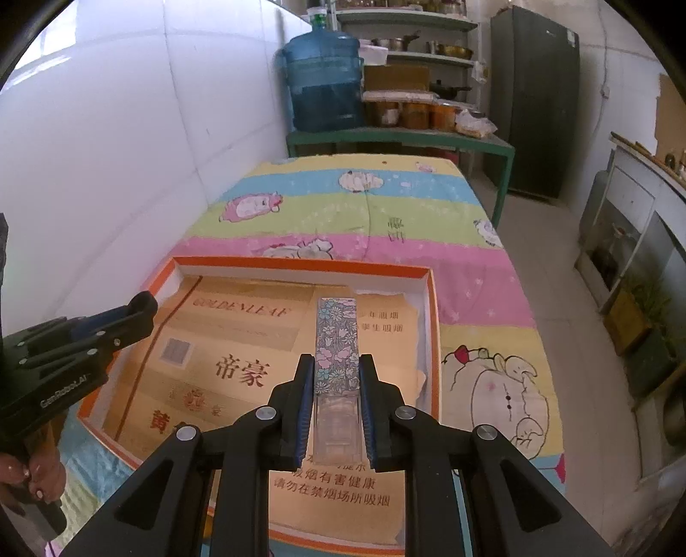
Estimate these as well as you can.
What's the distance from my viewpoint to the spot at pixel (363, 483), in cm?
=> roughly 13.9 cm
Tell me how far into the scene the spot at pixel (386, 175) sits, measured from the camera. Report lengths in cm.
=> roughly 47.5 cm
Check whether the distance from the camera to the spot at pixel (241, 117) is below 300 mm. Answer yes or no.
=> no
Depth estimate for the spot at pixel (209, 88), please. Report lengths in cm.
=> roughly 37.4 cm
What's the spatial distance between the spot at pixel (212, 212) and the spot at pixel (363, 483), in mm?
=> roughly 466 mm
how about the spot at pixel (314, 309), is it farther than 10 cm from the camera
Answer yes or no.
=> yes
